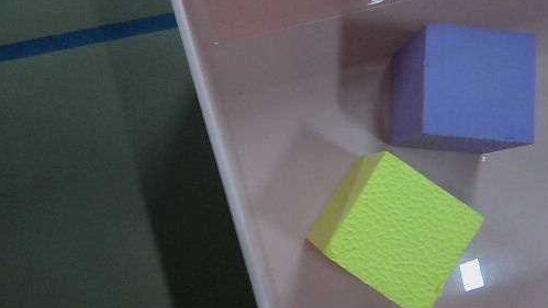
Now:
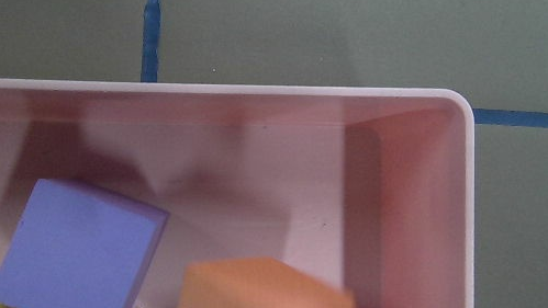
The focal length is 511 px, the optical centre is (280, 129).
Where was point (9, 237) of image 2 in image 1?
[356, 120]
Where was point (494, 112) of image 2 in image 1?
out of view
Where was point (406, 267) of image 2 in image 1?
out of view
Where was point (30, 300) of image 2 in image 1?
[458, 126]
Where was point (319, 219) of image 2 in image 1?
out of view
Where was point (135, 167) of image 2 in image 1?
hidden
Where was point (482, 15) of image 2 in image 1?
out of view
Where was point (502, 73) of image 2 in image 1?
out of view
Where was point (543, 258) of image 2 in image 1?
out of view
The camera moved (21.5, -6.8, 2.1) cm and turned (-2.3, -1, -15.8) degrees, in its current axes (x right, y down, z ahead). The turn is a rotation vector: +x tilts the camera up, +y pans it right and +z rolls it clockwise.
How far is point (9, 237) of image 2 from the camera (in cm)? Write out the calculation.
Same point in image 1: (356, 120)
Lens distortion: small
Corrected for the turn = (356, 120) rotated by (2.3, 1, 15.8) degrees = (367, 122)
Parallax in x = 367 − 9 = 358 px
Pixels from centre = 367 − 280 = 87 px
Depth = (focal length × move right − pixels from centre × move ahead) / parallax = (511 × 21.5 − 87 × 2.1) / 358 = (10986.5 − 182.7) / 358 = 10803.8 / 358 = 30.2 cm
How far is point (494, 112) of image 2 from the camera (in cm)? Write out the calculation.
Same point in image 1: out of view, so can't triangulate
Depth ≈ 34.0 cm
